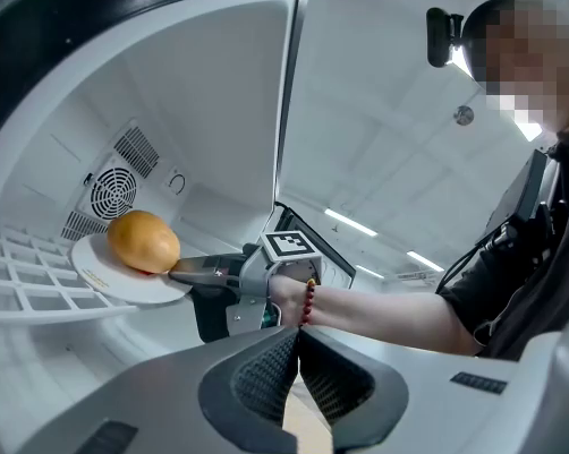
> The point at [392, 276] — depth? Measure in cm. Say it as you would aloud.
Five hundred fifty-nine centimetres
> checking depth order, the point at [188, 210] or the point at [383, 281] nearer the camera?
The point at [188, 210]
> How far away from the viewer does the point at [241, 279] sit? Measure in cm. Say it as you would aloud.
Sixteen centimetres
